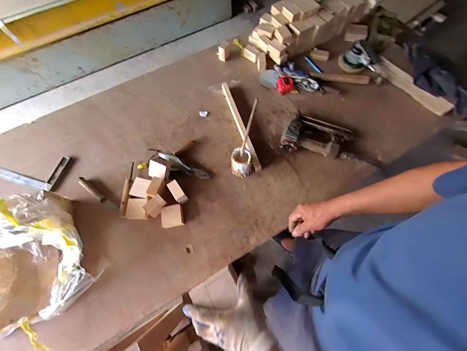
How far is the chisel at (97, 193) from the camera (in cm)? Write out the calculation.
Edge pixels: (78, 177), (117, 212)
Physical span: about 17.0 cm
Apparent span = sqrt((117 - 78)^2 + (212 - 177)^2) = 52 px
Focal length: about 210 px
Distance from the camera = focal length * physical span / apparent span = 210 * 17.0 / 52 = 68.7 cm
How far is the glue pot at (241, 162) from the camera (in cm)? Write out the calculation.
Edge pixels: (240, 147), (240, 178)
Physical span: about 9.9 cm
Apparent span = 178 - 147 = 31 px
Distance from the camera = focal length * physical span / apparent span = 210 * 9.9 / 31 = 67.1 cm
